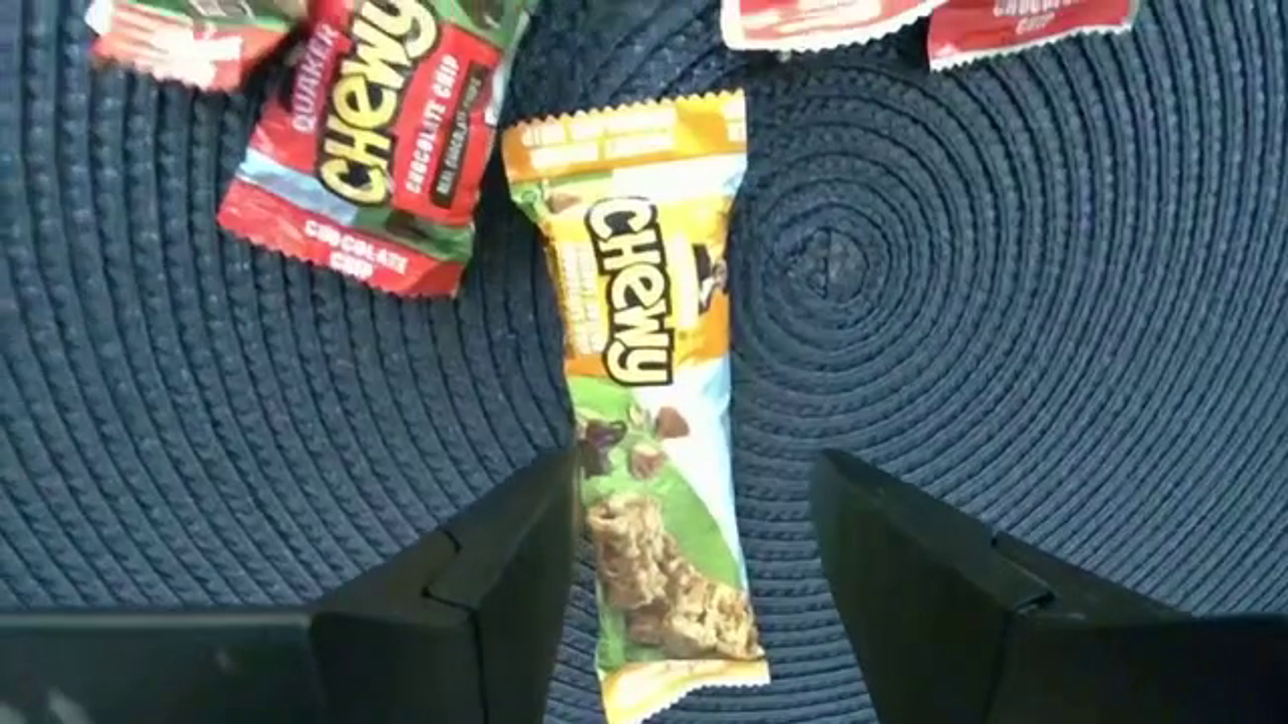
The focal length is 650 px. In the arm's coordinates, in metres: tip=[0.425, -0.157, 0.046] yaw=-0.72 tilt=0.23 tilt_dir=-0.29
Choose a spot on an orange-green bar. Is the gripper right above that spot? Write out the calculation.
Orange-green bar: at (640, 413)
Spot straight below the gripper: (676, 436)
Offset right in the image ≈ -0.007 m
Offset up in the image ≈ 0.005 m
Image right, in the arm's axes = (cos(yaw), sin(yaw)) = (cos(-0.72), sin(-0.72)) = (0.752, -0.659)
Image up, in the arm's axes = (-sin(yaw), cos(yaw)) = (0.659, 0.752)
Move = offset right × image right + offset up × image up = -0.007 × (0.752, -0.659) + 0.005 × (0.659, 0.752) = (-0.002, 0.008) m
New position = tip + move = (0.425, -0.157) + (-0.002, 0.008) = (0.423, -0.149) m
Distance to move = √((-0.002)² + 0.008²) = 0.008 m
Lined up (within 0.02 m)? 0.008 < 0.02, so yes
